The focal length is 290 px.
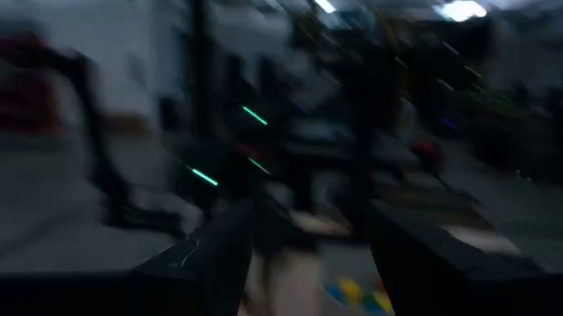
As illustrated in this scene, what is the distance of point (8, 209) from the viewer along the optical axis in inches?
98.18

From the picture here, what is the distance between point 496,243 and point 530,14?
4.782 metres

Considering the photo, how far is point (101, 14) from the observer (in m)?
4.267

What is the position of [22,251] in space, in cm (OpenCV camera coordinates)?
(-173.4, 62.5, 195.7)

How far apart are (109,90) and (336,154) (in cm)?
462.9

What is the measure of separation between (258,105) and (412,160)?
70.0 cm

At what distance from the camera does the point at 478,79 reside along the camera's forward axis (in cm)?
433.2

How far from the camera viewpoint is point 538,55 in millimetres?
3895

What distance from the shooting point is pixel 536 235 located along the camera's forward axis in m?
2.448

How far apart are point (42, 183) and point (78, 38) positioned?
2375 millimetres

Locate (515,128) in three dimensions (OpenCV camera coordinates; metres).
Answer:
(3.269, -0.410, 4.033)

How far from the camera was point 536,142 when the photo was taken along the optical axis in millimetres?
3872

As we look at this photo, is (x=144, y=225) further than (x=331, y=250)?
Yes

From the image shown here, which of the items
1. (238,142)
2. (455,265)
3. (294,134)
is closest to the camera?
(455,265)

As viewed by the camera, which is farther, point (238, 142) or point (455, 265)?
point (238, 142)

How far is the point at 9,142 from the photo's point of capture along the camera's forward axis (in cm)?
405.6

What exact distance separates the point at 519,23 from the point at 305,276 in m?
5.160

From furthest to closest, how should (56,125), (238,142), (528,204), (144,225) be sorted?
(56,125)
(528,204)
(144,225)
(238,142)

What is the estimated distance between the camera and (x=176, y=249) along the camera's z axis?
0.223 ft

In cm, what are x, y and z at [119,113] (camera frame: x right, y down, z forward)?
(-254.2, -70.3, 462.1)

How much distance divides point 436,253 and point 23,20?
18.345 feet

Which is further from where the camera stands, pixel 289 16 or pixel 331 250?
pixel 289 16

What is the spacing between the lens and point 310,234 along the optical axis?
718 millimetres
